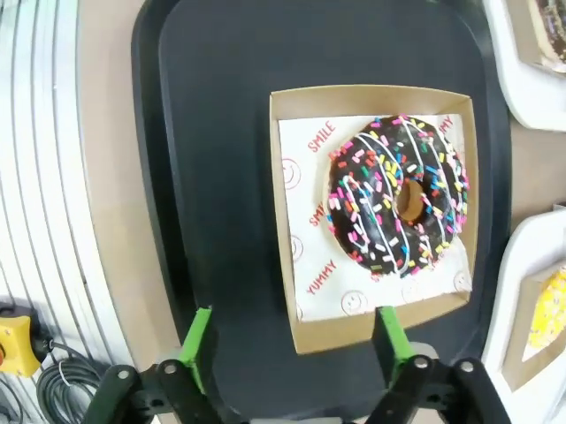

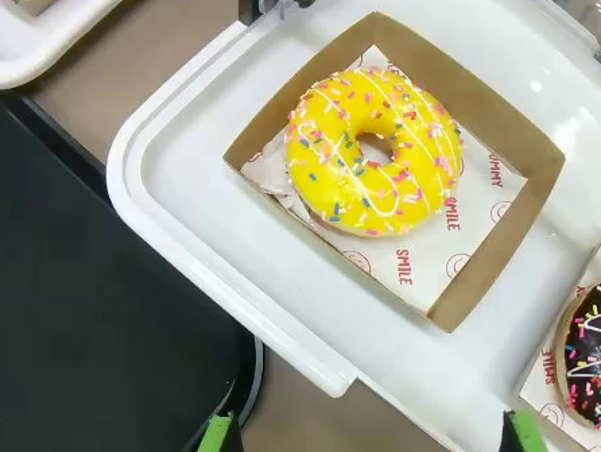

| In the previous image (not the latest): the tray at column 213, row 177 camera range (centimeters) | 17.8 |
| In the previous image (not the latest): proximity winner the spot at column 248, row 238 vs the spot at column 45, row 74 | spot at column 248, row 238 |
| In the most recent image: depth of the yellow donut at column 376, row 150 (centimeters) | 26.0 |
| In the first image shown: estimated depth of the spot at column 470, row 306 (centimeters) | 24.2 |
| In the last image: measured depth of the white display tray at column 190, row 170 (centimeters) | 26.1 |
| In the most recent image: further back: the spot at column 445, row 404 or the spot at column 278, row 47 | spot at column 278, row 47 |
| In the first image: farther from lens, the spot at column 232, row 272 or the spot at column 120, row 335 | spot at column 120, row 335 |
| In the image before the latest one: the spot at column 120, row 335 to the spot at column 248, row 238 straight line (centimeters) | 23.4 |
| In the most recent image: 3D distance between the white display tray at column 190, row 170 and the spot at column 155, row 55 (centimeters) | 8.8 |
